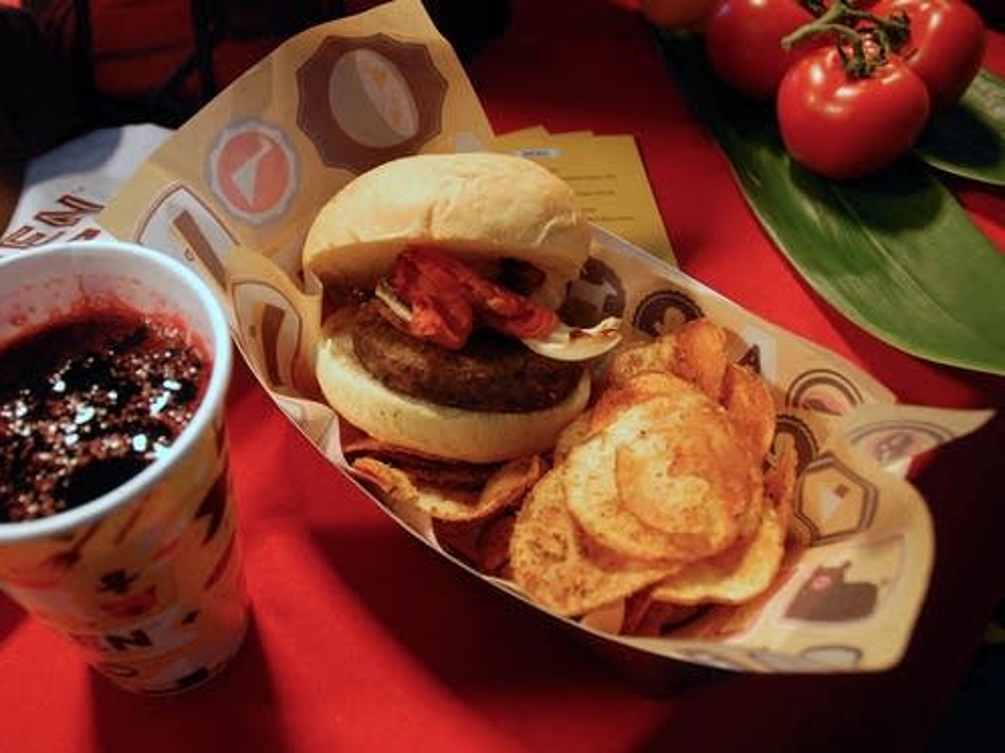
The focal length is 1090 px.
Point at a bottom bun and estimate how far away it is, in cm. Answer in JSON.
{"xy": [434, 416], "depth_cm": 38.0}
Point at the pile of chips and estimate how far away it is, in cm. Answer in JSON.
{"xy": [626, 493], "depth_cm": 33.8}
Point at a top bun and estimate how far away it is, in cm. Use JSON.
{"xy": [449, 217], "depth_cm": 38.0}
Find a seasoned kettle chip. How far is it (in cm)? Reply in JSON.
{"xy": [662, 477], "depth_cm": 33.5}
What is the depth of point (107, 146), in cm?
54.0
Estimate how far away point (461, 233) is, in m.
0.379
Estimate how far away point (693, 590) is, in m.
0.325
